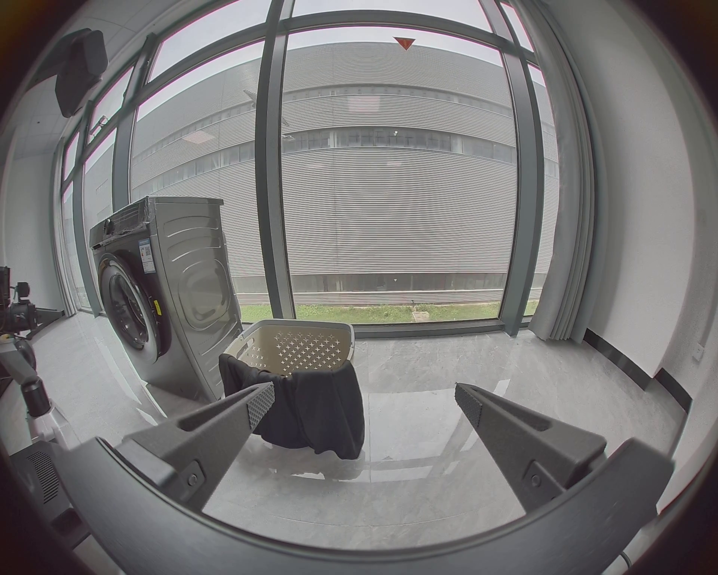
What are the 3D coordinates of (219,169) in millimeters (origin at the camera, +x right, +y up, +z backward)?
(-831, 700, -888)

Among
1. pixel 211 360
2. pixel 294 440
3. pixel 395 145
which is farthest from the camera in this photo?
pixel 395 145

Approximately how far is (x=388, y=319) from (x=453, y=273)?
1.618 ft

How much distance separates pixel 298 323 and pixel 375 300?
1.931 feet

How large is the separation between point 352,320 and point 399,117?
1.199 meters

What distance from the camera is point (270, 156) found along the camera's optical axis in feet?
2.605

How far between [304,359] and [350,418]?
1.134ft

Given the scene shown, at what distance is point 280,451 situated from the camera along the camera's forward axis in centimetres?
50.4

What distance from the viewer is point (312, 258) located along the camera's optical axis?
3.566ft

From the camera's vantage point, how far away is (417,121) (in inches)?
32.22

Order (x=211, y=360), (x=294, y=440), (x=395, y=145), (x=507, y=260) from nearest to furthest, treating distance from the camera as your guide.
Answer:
(x=294, y=440) < (x=211, y=360) < (x=395, y=145) < (x=507, y=260)

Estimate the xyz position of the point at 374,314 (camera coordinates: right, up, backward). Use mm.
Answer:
(90, -171, -1202)

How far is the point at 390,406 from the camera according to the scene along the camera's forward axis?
27.41 inches

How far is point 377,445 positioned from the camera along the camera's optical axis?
1.776ft

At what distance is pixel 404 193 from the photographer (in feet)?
3.165

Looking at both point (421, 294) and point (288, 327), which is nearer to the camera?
point (288, 327)

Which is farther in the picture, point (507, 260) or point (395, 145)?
point (507, 260)

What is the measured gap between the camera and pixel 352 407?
1.449 ft

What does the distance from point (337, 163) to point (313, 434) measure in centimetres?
114.2

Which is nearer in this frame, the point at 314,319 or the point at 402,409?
the point at 402,409

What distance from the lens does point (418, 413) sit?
2.145 feet

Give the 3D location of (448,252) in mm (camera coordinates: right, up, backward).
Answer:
(517, 205, -1069)

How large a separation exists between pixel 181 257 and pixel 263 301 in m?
0.683
